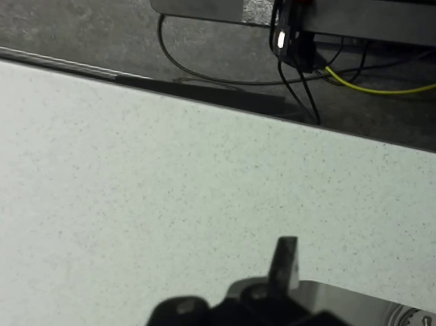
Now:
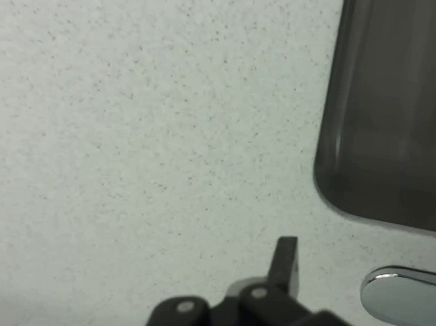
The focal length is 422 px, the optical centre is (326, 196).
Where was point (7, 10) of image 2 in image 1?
out of view
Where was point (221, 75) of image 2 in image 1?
out of view
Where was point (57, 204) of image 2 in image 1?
out of view
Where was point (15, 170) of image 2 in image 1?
out of view
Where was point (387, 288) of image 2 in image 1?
out of view
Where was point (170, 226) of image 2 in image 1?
out of view
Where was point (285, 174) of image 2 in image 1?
out of view
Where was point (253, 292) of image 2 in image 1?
on the gripper
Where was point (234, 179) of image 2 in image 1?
out of view
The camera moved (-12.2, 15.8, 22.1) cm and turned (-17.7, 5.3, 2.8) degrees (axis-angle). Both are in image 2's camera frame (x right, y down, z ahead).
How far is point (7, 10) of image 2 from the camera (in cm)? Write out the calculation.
Match in image 1: out of view, so can't triangulate
Estimated depth ≈ 28.6 cm
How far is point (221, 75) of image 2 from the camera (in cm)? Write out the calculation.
Match in image 1: out of view, so can't triangulate
Estimated depth ≈ 29.6 cm
